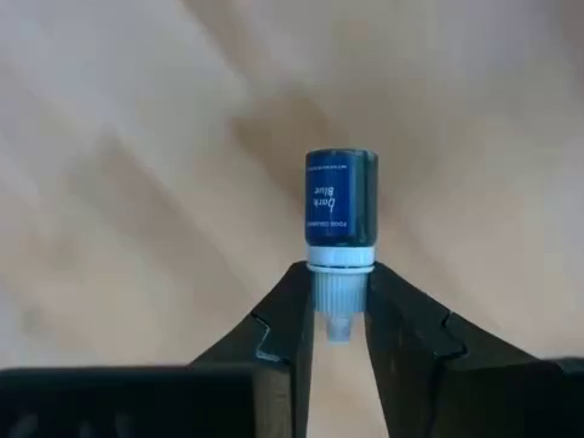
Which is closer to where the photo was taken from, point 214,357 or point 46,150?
point 214,357
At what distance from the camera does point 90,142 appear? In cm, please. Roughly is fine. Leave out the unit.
13
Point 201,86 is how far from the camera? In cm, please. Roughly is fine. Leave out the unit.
11
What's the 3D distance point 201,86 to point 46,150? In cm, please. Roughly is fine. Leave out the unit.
6
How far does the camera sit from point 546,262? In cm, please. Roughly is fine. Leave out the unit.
12
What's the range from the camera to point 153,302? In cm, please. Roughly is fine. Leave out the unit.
15
